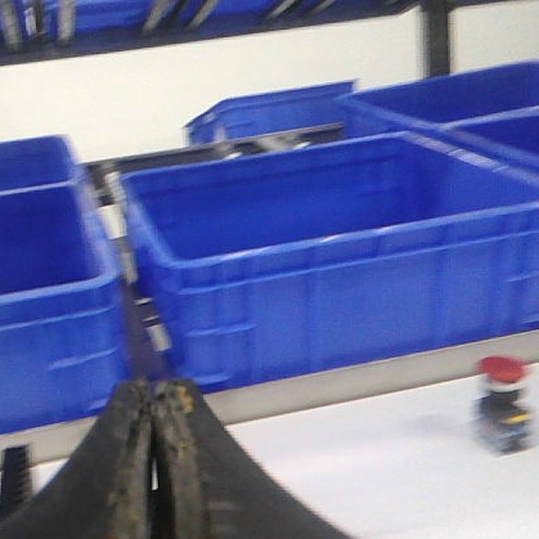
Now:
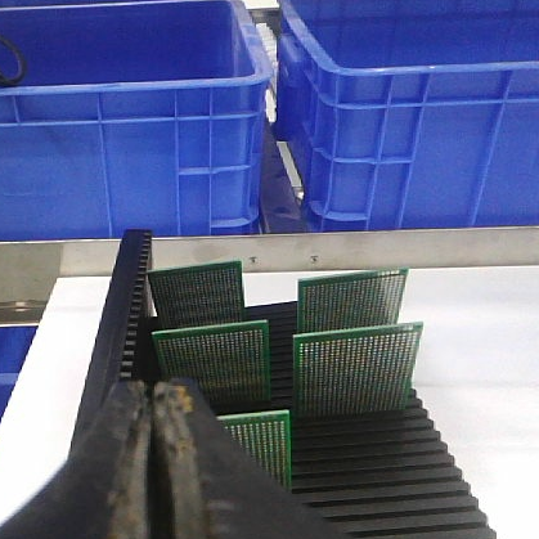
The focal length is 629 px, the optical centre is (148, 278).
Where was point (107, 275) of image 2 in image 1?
out of view
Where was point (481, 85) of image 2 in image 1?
[291, 260]
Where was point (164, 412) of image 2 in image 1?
on the gripper
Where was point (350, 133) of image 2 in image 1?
[195, 311]
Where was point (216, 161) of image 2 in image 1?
[82, 351]
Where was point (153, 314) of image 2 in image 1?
hidden
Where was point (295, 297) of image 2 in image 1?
hidden
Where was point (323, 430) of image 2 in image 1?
out of view
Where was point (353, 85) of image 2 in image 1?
[188, 273]
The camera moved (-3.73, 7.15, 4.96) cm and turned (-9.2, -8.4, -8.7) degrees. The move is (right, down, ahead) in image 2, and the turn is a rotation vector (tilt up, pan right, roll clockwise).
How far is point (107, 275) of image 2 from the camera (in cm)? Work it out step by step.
In image 1: out of view, so can't triangulate
Depth by eye ≈ 60.5 cm
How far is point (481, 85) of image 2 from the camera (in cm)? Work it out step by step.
In image 1: (291, 260)
Lens distortion: small
With the camera's turn undone = (291, 260) rotated by (9.2, 8.4, 8.7) degrees = (404, 185)
Disparity in y = 185 - 85 = 100 px
Pixels from centre = 185 - 278 = -93 px
Depth = (focal length · move down - pixels from centre · move ahead) / disparity = (629 · 7.15 - (-93) · 4.96) / 100 = (4497.35 - (-461.28)) / 100 = 4958.63 / 100 = 49.6 cm
